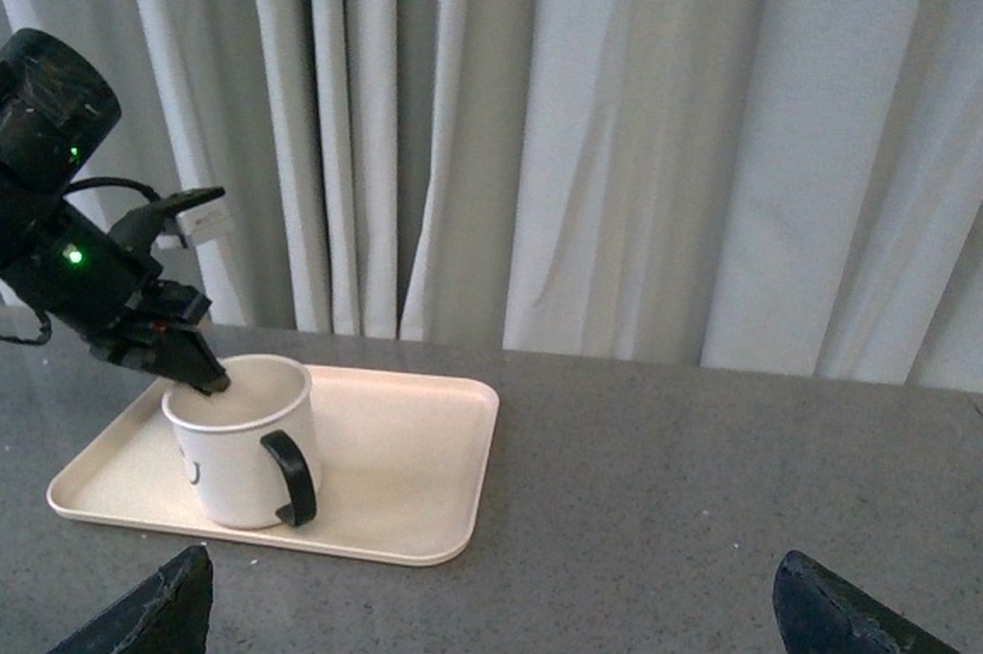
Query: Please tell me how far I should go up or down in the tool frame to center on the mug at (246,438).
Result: 146 mm down.
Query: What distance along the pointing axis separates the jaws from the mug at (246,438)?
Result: 271 mm.
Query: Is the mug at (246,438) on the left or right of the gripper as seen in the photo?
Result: Left.
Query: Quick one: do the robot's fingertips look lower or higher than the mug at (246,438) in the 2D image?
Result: Lower.
